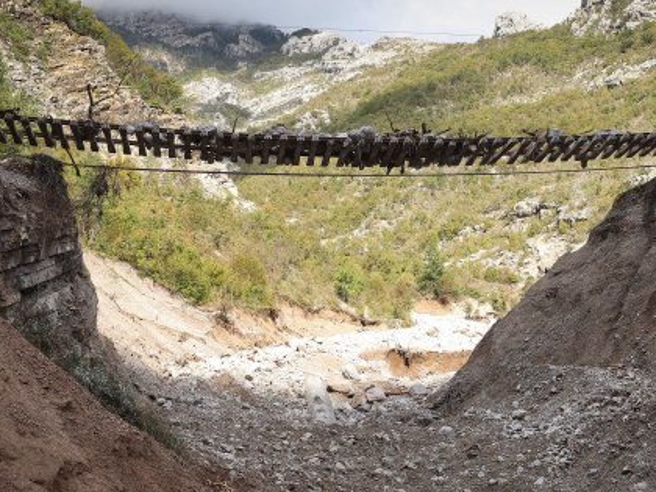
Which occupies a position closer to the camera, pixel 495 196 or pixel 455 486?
pixel 455 486

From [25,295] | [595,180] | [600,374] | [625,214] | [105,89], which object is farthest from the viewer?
[595,180]

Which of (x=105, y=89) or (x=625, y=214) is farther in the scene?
(x=105, y=89)

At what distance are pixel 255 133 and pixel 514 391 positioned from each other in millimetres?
6725

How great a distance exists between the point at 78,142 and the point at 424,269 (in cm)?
2874

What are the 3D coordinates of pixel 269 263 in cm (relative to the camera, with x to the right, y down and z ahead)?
(-195, 59, 2874)

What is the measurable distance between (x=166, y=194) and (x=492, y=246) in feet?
76.8

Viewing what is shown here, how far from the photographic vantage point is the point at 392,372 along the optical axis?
78.2ft

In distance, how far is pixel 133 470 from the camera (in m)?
8.05

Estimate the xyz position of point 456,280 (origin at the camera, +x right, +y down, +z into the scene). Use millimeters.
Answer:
(5918, 1584, 38992)

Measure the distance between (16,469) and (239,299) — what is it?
58.9 feet

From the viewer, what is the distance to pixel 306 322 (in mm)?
28228

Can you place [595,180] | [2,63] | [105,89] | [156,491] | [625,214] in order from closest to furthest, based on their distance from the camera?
[156,491], [625,214], [2,63], [105,89], [595,180]

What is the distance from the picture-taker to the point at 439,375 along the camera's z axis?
2356 centimetres

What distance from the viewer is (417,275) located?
38494mm

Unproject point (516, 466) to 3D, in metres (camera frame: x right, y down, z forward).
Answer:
(2.50, 2.92, 11.20)

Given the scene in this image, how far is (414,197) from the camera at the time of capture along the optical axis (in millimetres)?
57826

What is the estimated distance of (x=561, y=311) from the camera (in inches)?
619

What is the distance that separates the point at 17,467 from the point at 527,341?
34.8 feet

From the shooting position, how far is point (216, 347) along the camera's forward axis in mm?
22039

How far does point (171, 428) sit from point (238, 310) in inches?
540

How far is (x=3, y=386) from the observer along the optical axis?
25.5 feet

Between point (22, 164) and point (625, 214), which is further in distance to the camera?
point (625, 214)
